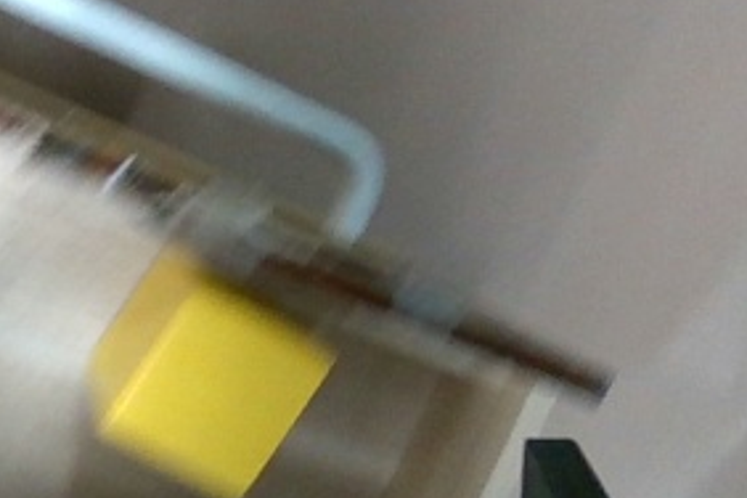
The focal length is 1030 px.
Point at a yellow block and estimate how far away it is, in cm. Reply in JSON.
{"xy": [205, 377], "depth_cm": 29.7}
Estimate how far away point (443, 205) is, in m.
0.493
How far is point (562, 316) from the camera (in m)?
0.520
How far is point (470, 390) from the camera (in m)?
0.345
